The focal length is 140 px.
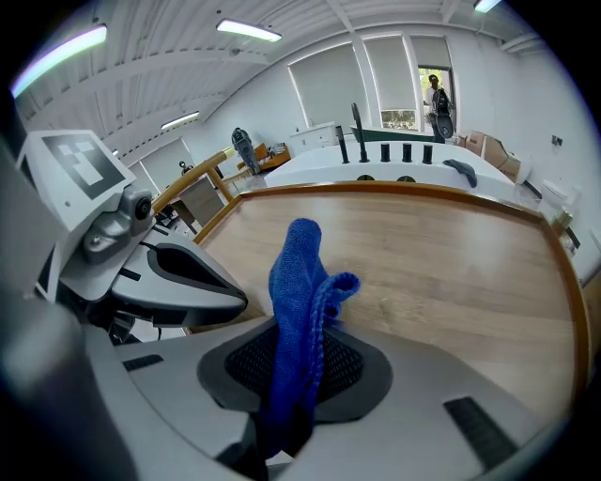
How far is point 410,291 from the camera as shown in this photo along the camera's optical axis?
9.7cm

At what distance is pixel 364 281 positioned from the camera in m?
0.119

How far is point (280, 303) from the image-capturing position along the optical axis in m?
0.096

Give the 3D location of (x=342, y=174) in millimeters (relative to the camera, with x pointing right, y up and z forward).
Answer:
(245, 404, 700)

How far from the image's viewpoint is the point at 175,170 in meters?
3.622

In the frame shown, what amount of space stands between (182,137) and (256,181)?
430.5 centimetres

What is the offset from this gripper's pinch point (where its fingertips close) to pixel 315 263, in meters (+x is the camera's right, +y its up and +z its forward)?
(0.022, 0.042, 0.005)

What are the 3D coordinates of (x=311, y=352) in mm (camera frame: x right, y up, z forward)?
(9, -65, 78)

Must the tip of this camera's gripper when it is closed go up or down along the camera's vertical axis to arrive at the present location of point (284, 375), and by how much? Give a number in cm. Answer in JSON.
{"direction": "down", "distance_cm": 3.2}

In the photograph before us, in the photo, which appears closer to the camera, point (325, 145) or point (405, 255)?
point (405, 255)

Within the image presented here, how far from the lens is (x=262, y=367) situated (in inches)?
2.93

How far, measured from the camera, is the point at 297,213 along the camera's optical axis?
0.745 feet

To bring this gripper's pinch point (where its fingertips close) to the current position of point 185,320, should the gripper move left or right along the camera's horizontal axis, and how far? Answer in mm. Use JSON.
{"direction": "left", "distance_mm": 72}

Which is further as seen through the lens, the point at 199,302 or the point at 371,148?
the point at 371,148

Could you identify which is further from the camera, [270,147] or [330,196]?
[270,147]

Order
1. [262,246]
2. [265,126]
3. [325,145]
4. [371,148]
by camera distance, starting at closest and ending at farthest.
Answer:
[262,246] → [371,148] → [325,145] → [265,126]

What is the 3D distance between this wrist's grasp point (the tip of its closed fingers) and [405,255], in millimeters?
121

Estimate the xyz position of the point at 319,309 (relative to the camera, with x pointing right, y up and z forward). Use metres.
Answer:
(0.015, -0.041, 0.091)

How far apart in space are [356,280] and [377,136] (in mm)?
2364

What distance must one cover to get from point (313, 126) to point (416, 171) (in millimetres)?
3635

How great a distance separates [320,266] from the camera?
11.6 cm

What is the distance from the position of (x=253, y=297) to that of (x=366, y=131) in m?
2.410

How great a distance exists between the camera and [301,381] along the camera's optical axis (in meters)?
0.077

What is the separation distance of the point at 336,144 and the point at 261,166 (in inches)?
83.52

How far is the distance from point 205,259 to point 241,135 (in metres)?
4.215

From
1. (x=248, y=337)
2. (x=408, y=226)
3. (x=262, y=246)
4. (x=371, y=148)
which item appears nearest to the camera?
(x=248, y=337)

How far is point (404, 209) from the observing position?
15.3 centimetres
